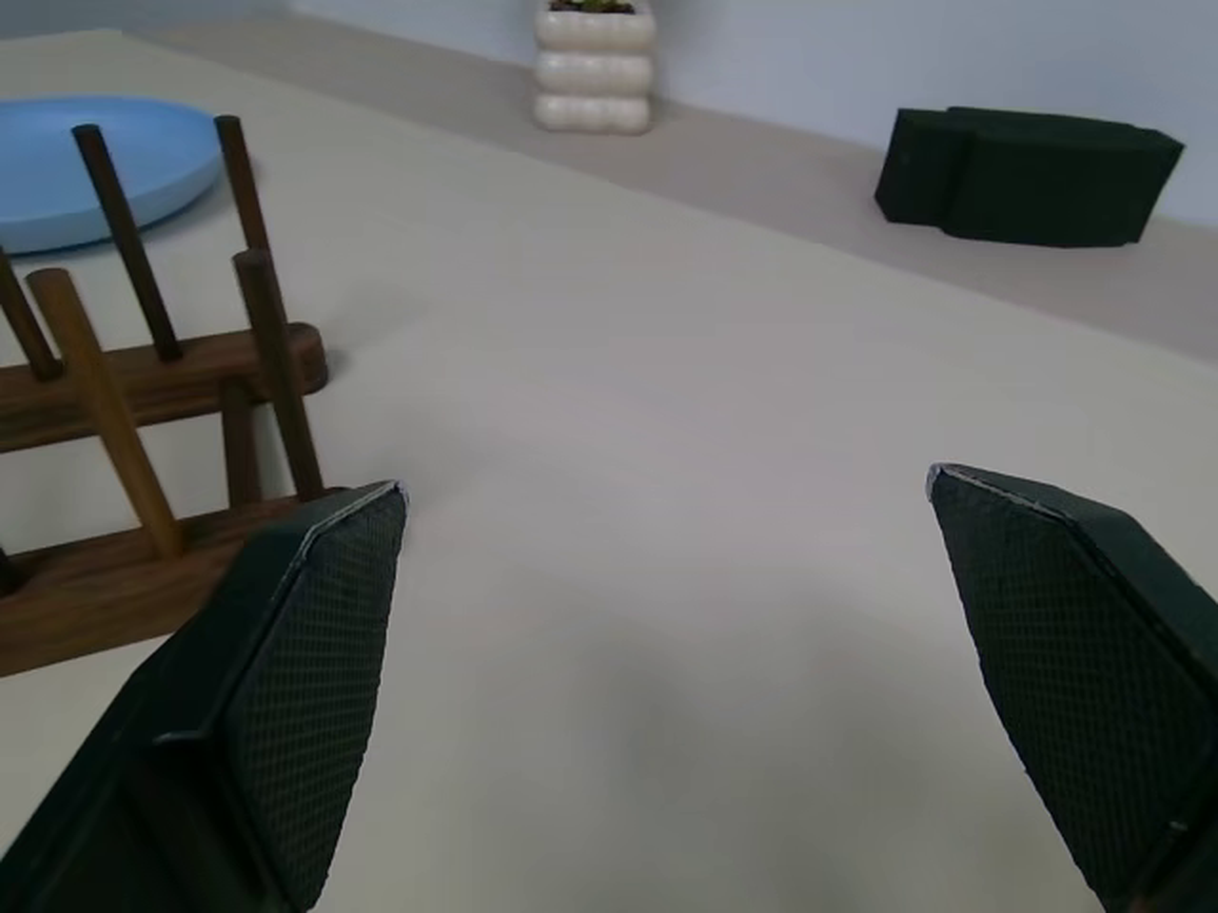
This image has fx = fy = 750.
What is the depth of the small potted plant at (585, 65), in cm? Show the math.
True size ≈ 8.4 cm
Edges: (538, 64), (654, 67)
Size in pixels = √((654 − 538)² + (67 − 64)²) = 116 px
Depth = focal length × true size ÷ size in pixels = 750 × 8.4 ÷ 116 = 54.3 cm
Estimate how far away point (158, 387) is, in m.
0.26
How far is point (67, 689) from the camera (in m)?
0.18
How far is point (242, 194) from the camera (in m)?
0.24
